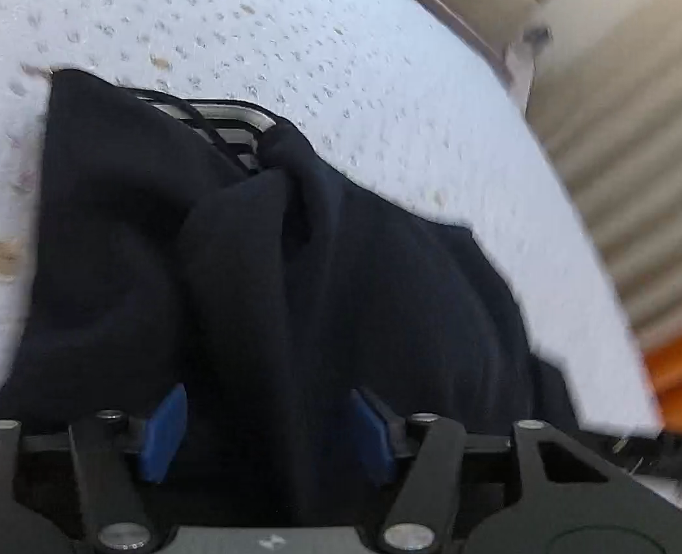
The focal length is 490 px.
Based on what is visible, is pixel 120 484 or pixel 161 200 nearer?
pixel 120 484

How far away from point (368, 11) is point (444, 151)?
40.3cm

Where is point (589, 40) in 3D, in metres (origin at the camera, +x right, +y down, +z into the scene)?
(1.126, -1.008, 1.745)

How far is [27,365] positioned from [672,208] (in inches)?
73.31

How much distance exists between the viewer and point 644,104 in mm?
1527

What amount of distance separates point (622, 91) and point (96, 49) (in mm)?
1944

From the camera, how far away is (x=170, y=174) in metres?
0.186

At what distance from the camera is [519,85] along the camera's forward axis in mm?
1869

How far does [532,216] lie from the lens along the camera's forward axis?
2.830 feet

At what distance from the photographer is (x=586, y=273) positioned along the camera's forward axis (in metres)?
0.992

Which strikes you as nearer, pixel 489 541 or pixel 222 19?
pixel 489 541

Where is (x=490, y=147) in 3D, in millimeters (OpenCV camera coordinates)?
(295, -248, 894)

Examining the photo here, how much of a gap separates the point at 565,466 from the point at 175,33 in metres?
0.428

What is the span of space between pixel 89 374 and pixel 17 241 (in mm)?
99

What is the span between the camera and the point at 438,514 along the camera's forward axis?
0.218ft

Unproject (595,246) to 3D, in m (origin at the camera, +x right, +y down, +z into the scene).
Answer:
(0.983, -0.111, 1.677)

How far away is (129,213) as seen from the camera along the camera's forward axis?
17.7cm

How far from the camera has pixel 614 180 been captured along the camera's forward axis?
1.631 m

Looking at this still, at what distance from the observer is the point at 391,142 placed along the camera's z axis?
0.555m

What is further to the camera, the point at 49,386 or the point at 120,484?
the point at 49,386

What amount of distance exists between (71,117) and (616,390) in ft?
2.961

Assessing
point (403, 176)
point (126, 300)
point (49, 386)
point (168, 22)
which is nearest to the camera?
point (49, 386)

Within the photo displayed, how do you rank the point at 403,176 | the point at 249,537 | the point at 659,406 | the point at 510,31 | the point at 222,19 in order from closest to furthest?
the point at 249,537, the point at 222,19, the point at 403,176, the point at 659,406, the point at 510,31
